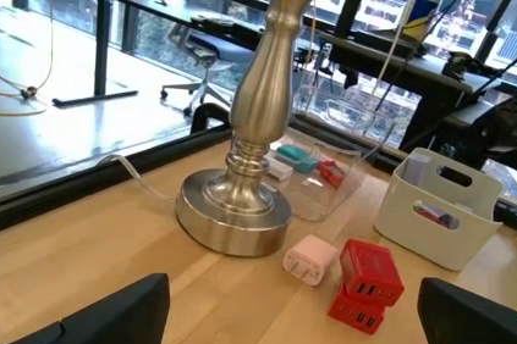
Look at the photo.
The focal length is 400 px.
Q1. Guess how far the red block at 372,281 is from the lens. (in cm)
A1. 34.1 cm

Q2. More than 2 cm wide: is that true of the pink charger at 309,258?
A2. Yes

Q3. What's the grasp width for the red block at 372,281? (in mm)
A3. 54 mm

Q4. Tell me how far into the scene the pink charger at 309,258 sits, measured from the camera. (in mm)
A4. 395 mm

